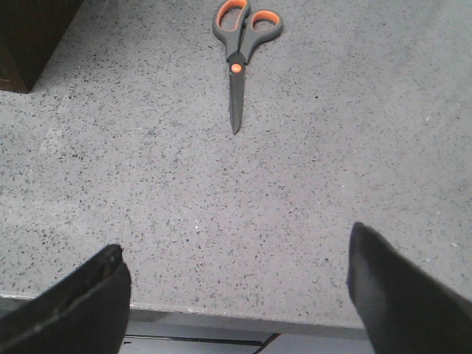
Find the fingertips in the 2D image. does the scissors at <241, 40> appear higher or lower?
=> Higher.
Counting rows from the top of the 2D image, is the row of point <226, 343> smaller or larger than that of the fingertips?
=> Larger.
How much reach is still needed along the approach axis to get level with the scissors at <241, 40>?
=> 0.325 metres.
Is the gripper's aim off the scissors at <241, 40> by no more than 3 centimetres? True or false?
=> False.
